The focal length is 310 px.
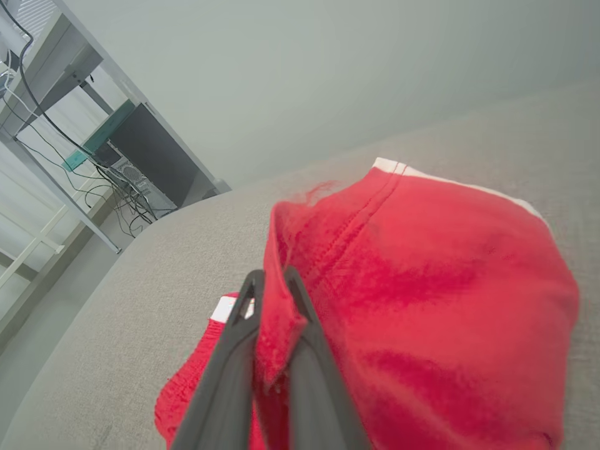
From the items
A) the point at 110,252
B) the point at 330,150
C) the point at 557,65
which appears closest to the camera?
the point at 557,65

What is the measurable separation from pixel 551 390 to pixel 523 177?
0.157 m

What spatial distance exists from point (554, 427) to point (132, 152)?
143.2 centimetres

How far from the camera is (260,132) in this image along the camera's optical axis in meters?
0.747

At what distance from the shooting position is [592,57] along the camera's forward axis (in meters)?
0.487

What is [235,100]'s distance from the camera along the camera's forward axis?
700 millimetres

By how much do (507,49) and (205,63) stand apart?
53.8 centimetres

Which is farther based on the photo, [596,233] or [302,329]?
[596,233]

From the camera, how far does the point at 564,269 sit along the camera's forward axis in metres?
0.170

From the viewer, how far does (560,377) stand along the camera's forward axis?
139 millimetres

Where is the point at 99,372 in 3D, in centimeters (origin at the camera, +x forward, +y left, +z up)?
(34.2, 24.7, -18.2)

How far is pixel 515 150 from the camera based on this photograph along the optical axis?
0.263 m

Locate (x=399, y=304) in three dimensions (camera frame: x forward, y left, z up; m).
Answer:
(0.165, -0.052, -0.042)

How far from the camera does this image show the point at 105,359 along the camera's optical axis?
1.163ft

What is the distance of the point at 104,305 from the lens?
455mm

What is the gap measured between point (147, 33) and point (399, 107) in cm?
53.0

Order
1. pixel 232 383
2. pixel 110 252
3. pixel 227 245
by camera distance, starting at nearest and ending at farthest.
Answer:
pixel 232 383, pixel 227 245, pixel 110 252

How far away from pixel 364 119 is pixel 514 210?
50.3 centimetres

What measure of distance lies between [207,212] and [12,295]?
1.725 meters

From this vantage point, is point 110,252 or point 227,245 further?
point 110,252

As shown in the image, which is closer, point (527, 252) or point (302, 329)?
point (302, 329)

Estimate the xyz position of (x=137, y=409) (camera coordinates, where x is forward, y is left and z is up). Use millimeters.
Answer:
(271, 158, -180)

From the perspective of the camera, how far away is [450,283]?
169 mm
